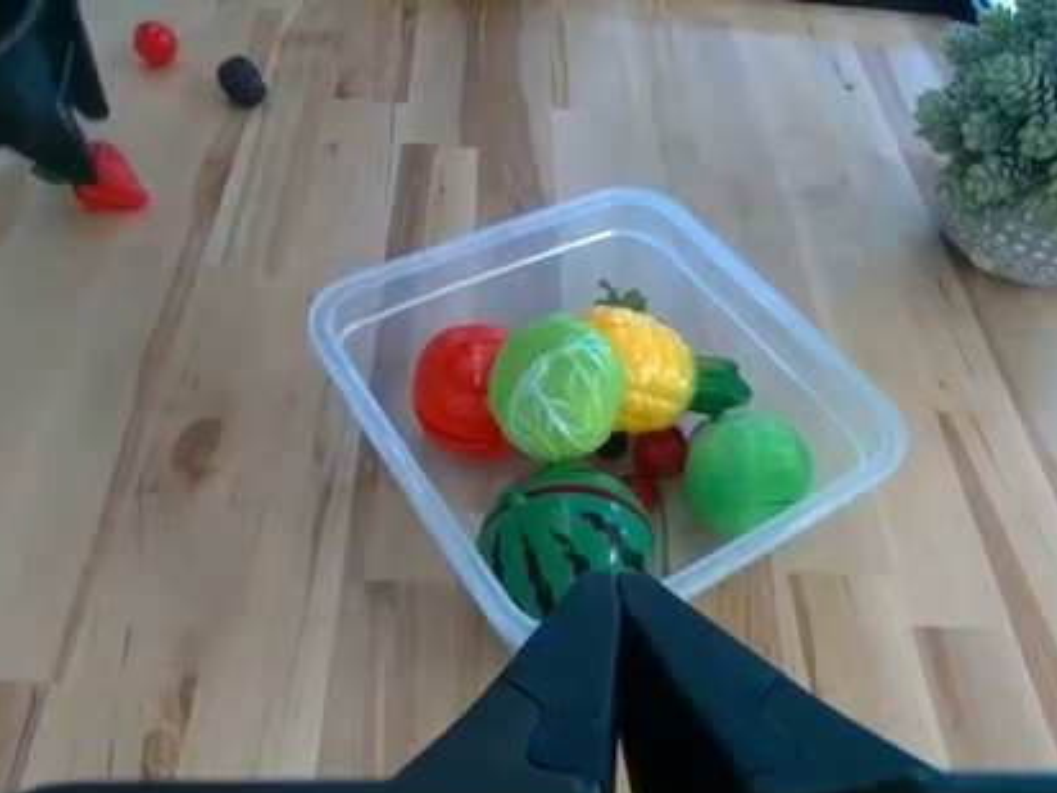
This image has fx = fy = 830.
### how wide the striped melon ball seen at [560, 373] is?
About 1.8 in.

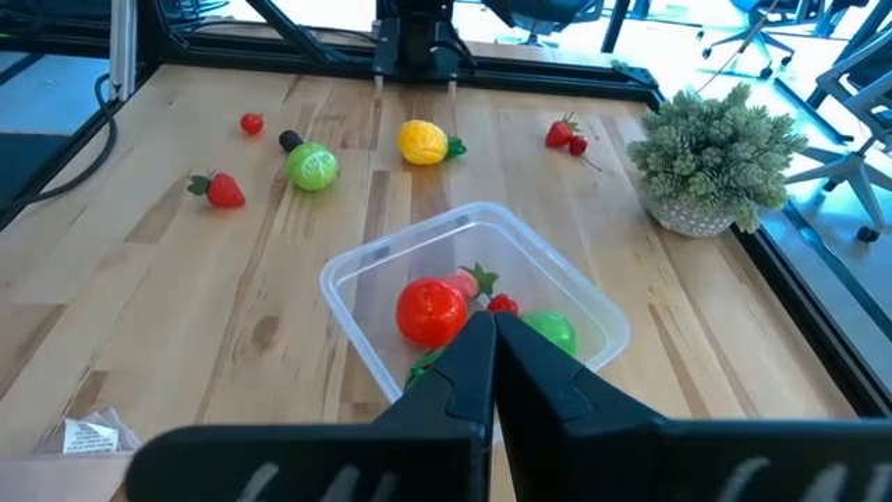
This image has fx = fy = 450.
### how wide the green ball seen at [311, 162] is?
About 2.0 in.

